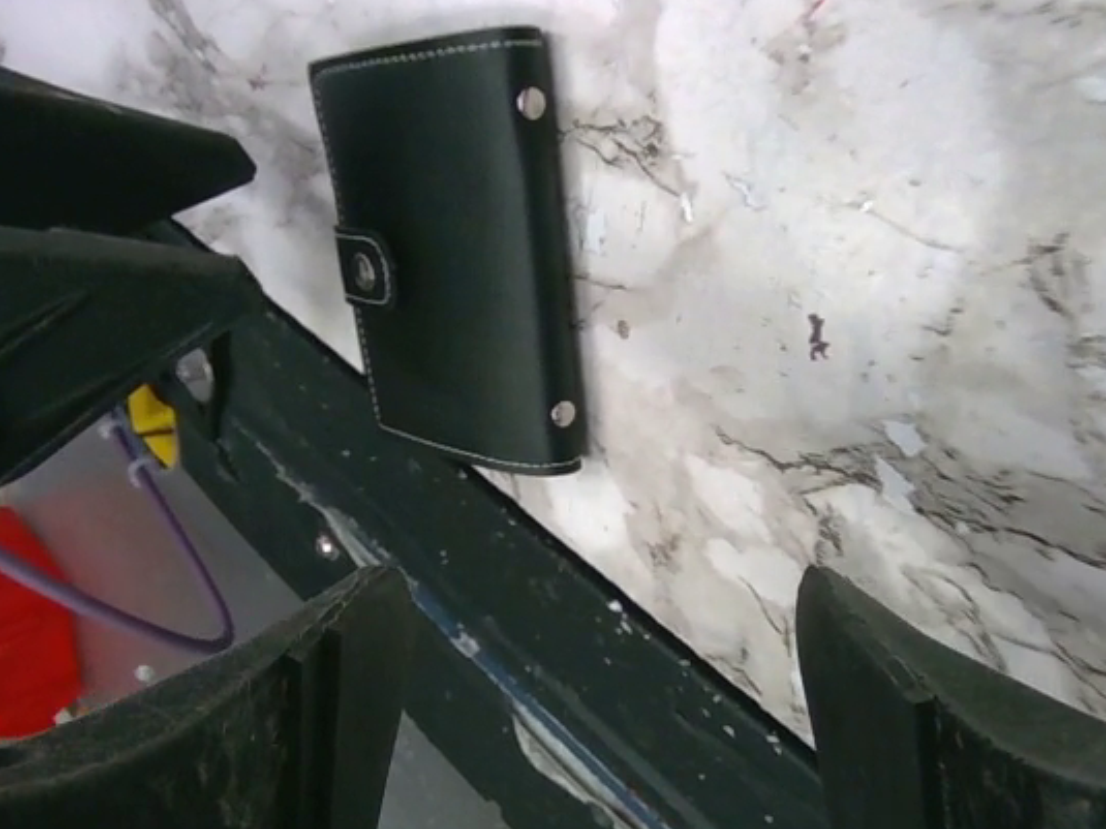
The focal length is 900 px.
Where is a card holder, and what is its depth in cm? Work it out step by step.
Position in the image: (435, 106)
Edge pixels: (425, 40), (486, 466)
Size in pixels = √((486 − 425)² + (466 − 40)²) = 430 px
Real size ≈ 10.4 cm
Distance = focal length × real size / size in pixels = 900 × 10.4 / 430 = 21.8 cm
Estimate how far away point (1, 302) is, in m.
0.188
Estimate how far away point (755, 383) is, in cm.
19.4
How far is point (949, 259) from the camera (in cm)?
15.7
